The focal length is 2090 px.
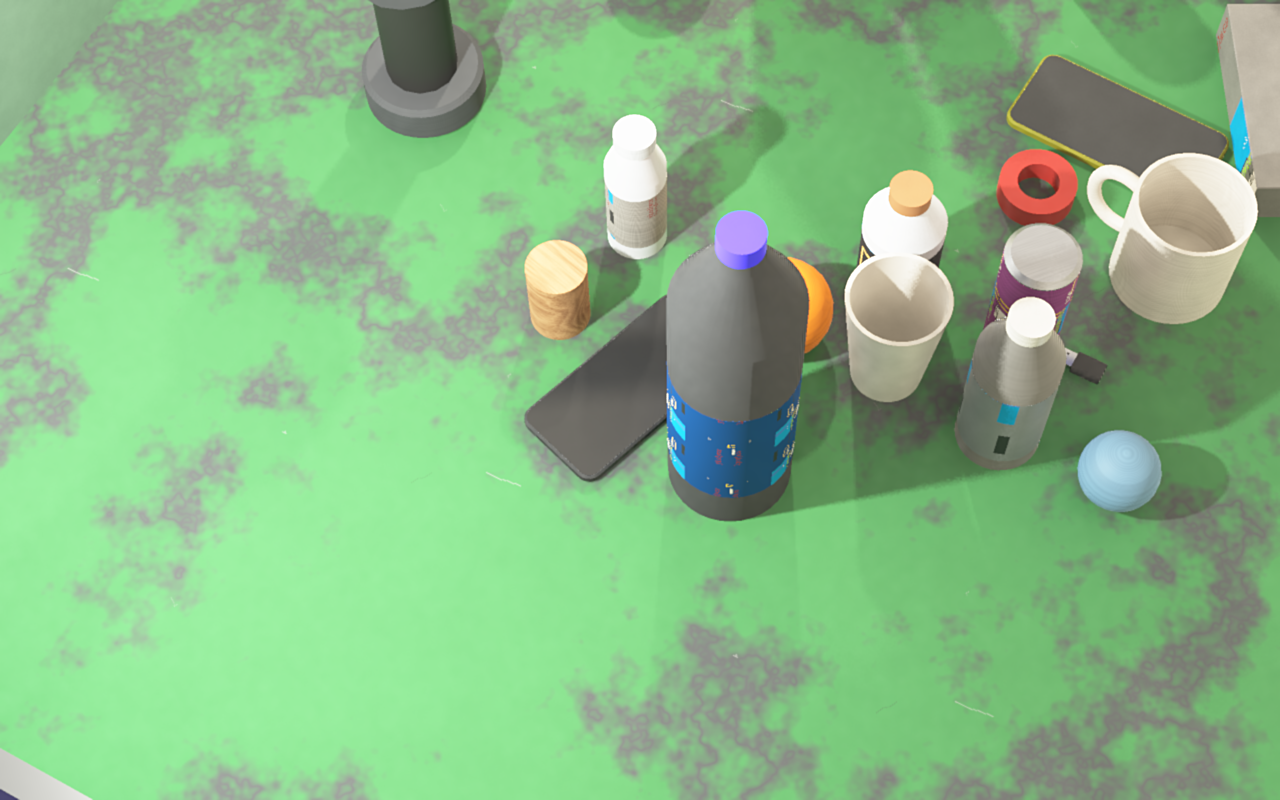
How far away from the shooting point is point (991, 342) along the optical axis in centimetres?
138.2

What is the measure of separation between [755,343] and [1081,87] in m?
0.506

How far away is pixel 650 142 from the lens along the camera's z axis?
4.787 feet

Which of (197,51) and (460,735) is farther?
(197,51)

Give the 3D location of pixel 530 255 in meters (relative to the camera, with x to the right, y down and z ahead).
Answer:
(-0.078, -0.103, 1.495)

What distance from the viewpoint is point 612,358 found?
152.2 cm

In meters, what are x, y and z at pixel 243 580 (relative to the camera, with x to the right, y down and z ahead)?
(-0.276, 0.126, 1.454)

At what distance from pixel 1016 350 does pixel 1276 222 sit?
0.332 meters

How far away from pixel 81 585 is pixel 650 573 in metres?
0.396

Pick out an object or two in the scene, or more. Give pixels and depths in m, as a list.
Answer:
- ball (1119,471): 1.424 m

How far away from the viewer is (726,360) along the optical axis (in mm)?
1263

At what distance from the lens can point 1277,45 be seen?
5.259ft

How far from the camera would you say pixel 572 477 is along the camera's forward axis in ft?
4.879

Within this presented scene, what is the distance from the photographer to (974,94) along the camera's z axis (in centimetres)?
163.5

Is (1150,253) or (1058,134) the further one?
(1058,134)

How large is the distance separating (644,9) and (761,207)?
20.9 centimetres

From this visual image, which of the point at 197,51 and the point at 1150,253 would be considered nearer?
the point at 1150,253

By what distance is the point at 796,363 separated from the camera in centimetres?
130.5
